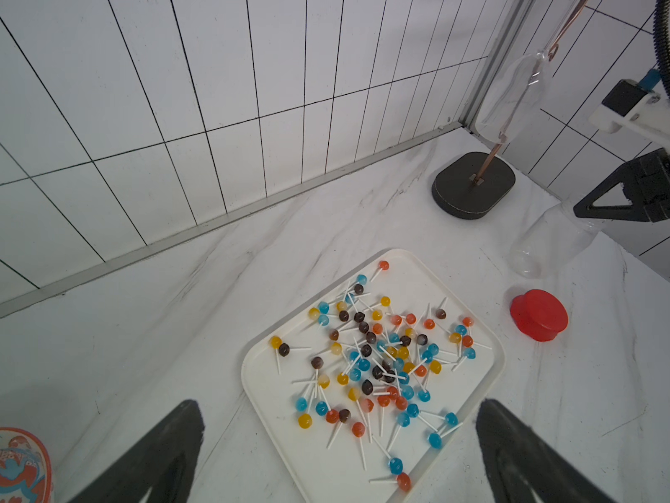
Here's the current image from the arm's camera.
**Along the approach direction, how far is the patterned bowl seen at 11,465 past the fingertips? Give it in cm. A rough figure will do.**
8 cm

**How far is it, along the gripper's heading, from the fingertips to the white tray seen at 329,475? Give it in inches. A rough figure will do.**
4 in

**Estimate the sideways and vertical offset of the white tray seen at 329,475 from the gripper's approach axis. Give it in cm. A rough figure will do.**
left by 1 cm / down by 24 cm

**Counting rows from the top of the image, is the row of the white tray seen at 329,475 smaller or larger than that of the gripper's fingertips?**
larger

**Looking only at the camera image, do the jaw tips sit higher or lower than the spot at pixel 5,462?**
higher

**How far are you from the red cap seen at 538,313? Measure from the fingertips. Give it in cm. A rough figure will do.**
43 cm

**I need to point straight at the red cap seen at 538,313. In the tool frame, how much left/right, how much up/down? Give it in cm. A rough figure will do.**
right by 29 cm / down by 17 cm

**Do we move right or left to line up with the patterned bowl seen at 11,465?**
left

